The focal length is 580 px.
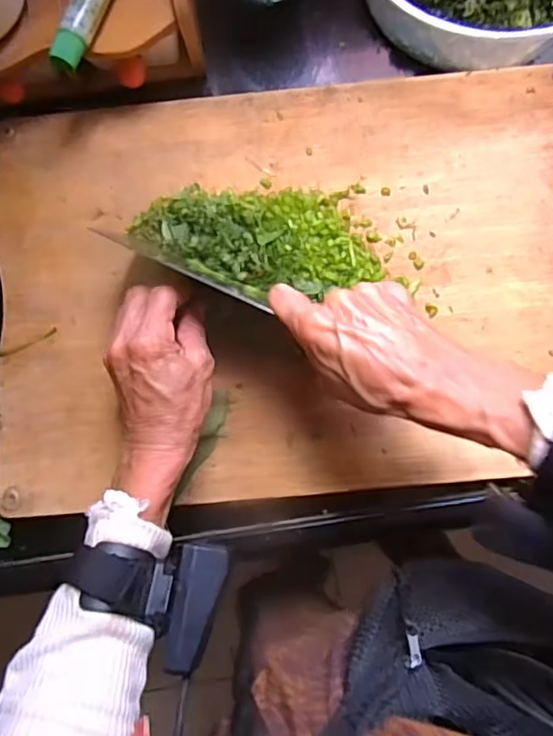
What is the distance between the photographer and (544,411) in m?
0.280

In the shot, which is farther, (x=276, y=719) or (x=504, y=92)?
(x=504, y=92)

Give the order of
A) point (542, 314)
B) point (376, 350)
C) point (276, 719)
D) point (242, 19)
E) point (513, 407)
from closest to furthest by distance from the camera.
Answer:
point (513, 407) → point (376, 350) → point (276, 719) → point (542, 314) → point (242, 19)

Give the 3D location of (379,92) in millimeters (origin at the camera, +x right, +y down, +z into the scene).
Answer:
(87, -233, 470)

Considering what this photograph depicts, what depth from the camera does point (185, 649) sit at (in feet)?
1.169

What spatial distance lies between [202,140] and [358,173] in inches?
5.22

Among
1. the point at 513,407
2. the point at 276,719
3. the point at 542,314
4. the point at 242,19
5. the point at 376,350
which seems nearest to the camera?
the point at 513,407

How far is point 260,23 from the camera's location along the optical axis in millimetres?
547

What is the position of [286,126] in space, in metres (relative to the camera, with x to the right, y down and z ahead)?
(0.008, -0.202, 0.466)

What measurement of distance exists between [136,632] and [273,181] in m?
0.330

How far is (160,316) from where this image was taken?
37.9 centimetres

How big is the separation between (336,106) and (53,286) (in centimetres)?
27.6

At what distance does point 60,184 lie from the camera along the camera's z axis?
1.561 feet

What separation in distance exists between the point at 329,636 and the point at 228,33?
547 mm

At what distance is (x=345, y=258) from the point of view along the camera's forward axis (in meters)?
0.445

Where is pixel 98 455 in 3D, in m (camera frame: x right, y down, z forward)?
(-0.138, 0.066, 0.466)

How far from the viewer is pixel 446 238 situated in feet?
1.499

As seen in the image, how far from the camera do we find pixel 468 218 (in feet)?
1.499

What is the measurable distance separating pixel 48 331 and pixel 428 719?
364 millimetres

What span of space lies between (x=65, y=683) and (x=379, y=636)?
0.600 ft

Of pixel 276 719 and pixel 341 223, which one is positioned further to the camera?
pixel 341 223

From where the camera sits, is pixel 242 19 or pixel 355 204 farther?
pixel 242 19

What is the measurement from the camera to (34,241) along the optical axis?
1.560 ft
